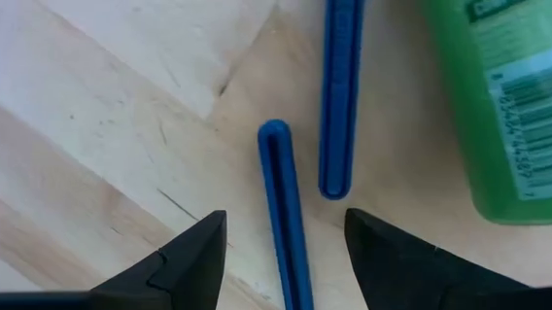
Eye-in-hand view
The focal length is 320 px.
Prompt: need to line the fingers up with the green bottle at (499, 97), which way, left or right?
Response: From what I can see, right.

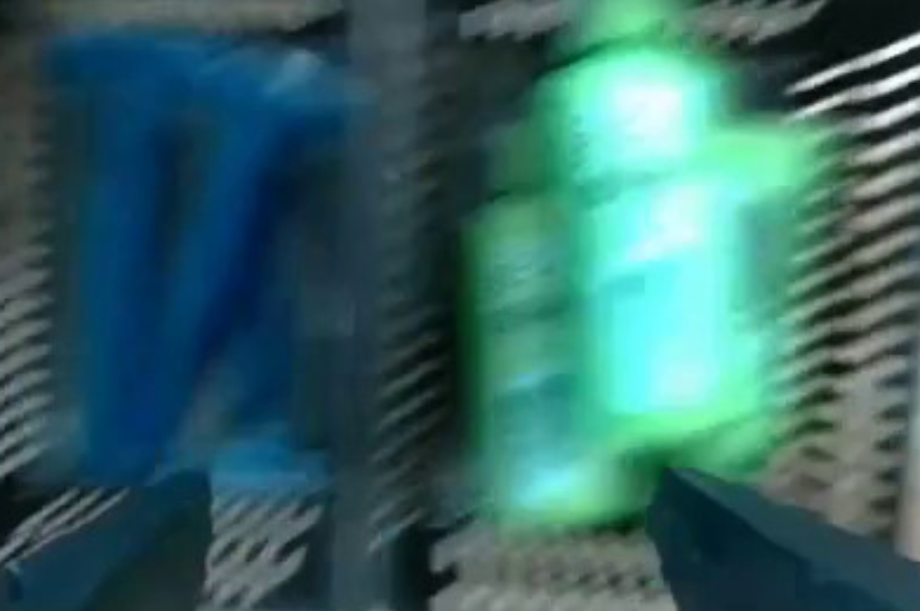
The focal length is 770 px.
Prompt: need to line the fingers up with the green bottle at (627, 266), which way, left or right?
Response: From what I can see, right.

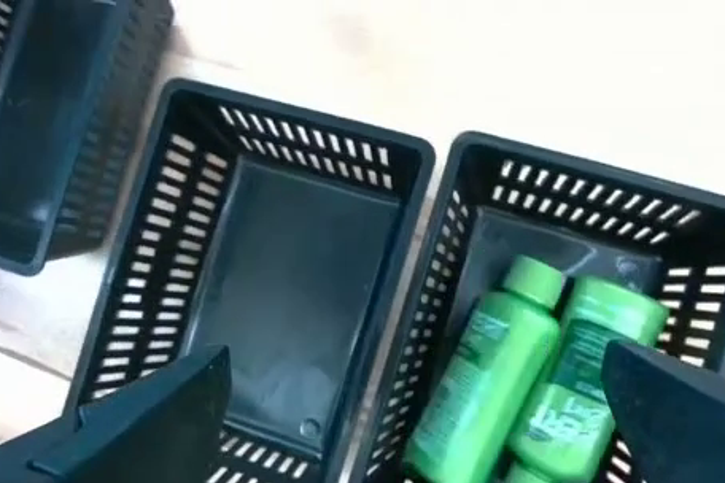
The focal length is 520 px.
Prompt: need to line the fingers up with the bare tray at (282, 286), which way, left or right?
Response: From what I can see, left.

